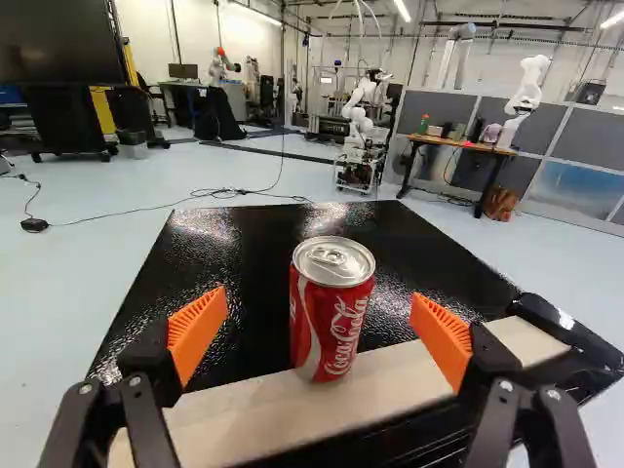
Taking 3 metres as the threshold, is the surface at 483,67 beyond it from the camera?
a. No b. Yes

b

